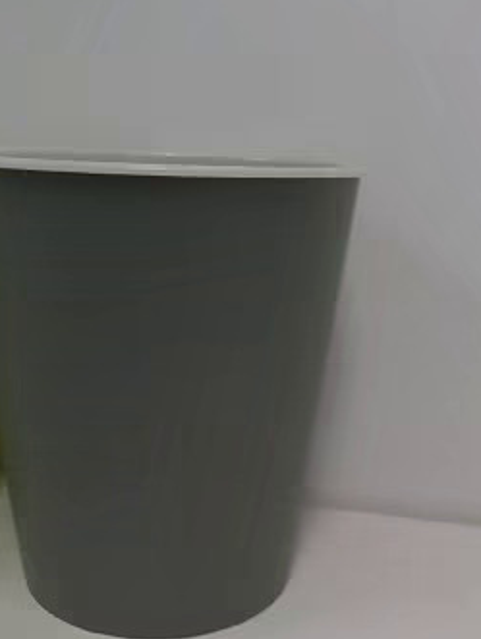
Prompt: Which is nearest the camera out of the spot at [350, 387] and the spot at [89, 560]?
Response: the spot at [89, 560]

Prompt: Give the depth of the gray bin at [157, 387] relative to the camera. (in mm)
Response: 325 millimeters

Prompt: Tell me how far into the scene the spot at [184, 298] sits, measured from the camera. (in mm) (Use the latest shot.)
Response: 312 millimeters

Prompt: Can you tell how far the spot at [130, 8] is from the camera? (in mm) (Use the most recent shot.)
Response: 465 millimeters

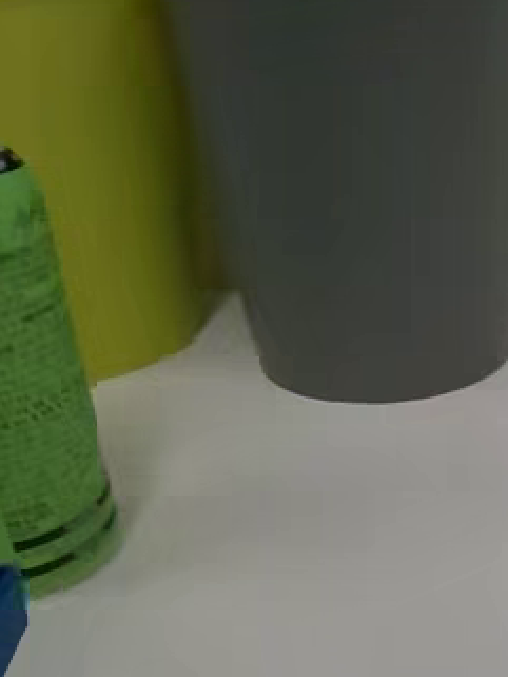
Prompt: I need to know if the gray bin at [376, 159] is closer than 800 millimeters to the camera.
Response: yes

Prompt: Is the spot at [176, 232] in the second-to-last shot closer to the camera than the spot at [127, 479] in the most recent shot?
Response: yes

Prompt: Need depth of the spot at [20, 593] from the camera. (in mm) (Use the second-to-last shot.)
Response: 403 millimeters

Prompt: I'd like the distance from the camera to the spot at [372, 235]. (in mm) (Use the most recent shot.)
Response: 400 millimeters

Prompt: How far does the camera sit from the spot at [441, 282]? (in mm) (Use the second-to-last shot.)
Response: 476 millimeters

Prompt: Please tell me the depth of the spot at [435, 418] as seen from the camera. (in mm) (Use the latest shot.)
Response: 423 millimeters

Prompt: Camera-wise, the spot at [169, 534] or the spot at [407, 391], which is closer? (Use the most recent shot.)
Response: the spot at [169, 534]

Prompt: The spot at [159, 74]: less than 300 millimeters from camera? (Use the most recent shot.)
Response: no

